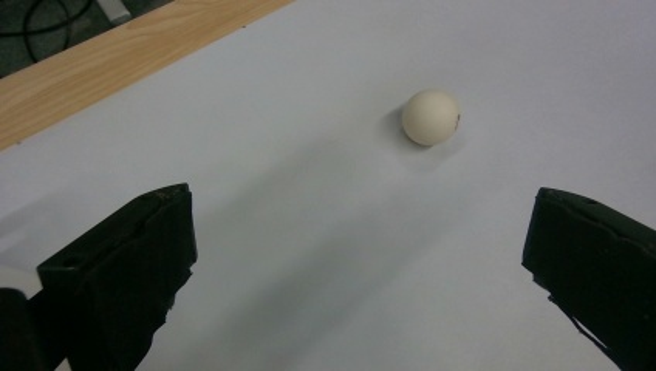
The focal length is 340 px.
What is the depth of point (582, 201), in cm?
7.3
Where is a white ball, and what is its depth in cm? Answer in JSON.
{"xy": [430, 116], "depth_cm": 22.7}
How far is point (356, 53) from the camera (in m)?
0.29
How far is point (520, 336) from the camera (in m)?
0.20
